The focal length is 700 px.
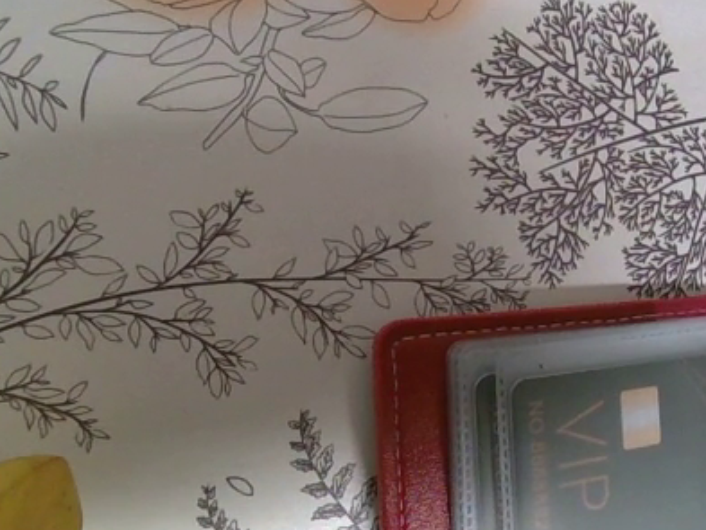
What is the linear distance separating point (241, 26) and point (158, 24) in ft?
0.045

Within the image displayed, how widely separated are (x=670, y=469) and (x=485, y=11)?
101mm

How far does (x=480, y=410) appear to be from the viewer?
0.435ft

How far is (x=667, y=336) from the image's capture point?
14.1 cm

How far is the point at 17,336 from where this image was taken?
11.6 cm

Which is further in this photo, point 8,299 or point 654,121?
point 654,121

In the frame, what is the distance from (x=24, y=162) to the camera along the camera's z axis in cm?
11.6

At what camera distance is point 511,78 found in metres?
0.133

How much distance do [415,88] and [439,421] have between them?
62 millimetres

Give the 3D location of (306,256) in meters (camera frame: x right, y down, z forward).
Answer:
(-0.008, -0.002, 0.126)

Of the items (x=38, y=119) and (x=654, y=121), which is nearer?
(x=38, y=119)

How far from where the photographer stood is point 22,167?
0.380 feet

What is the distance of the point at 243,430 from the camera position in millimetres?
124

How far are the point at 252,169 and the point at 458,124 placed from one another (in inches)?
1.56

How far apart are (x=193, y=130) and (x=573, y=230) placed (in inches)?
2.95

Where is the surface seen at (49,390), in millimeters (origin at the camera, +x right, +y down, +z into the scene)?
(-49, 20, 118)

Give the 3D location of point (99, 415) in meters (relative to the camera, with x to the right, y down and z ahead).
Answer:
(-0.041, 0.025, 0.119)

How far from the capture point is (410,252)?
13.0 centimetres

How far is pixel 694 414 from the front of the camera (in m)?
0.143

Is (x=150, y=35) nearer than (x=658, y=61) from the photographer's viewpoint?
Yes

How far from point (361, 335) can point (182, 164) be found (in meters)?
0.043
